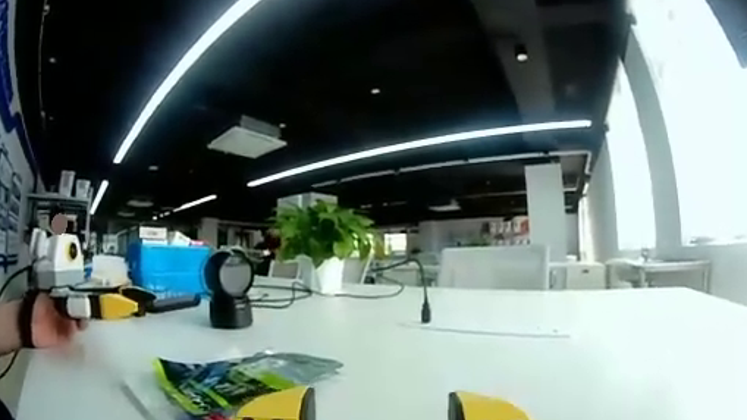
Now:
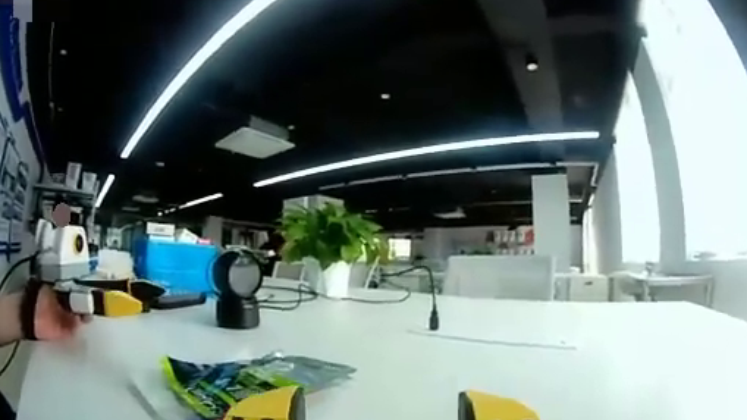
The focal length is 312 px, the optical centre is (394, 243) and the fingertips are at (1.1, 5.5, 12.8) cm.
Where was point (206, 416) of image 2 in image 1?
[194, 413]
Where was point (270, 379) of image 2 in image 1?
[259, 376]
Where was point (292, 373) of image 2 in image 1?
[282, 370]
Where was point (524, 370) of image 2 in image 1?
[517, 361]
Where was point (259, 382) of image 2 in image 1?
[247, 379]
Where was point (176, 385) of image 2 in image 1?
[167, 385]
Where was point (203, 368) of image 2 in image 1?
[194, 367]
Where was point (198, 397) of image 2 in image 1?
[188, 395]
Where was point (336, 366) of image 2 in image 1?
[324, 361]
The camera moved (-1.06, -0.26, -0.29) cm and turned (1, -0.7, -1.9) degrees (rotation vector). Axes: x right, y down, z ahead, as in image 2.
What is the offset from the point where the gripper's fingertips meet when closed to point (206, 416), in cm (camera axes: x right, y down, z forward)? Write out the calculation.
Match in image 1: (194, 413)
Lens distortion: too large to triangulate
Estimated depth ≈ 15.7 cm
Right of the camera ≈ -12.7 cm
Down from the camera ≈ 11.7 cm
Offset = (right, down, depth) − fingertips = (-12.7, 11.7, 15.7) − (1.1, 5.5, 12.8) = (-13.8, 6.2, 2.9) cm
Between the fingers? no
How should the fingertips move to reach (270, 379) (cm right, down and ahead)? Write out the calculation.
Match in image 1: (259, 376)
Lens distortion: too large to triangulate
Estimated depth ≈ 24.4 cm
Right of the camera ≈ -11.1 cm
Down from the camera ≈ 12.2 cm
Offset = (right, down, depth) − fingertips = (-11.1, 12.2, 24.4) − (1.1, 5.5, 12.8) = (-12.2, 6.7, 11.6) cm
Between the fingers? no
